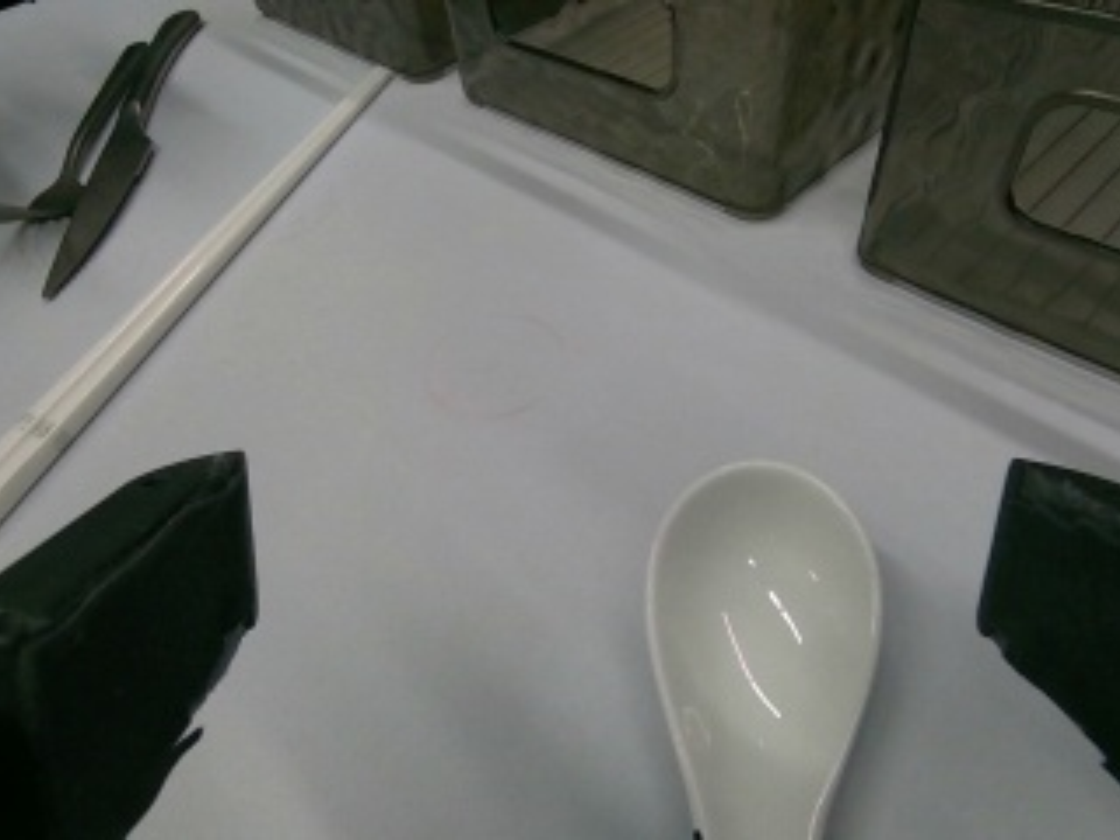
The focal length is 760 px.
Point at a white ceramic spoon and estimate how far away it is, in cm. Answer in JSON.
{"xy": [764, 575], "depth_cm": 15.0}
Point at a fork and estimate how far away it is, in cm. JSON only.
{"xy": [57, 201], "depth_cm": 29.8}
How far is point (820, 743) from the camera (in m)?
0.136
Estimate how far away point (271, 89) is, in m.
0.343
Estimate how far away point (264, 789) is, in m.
0.146
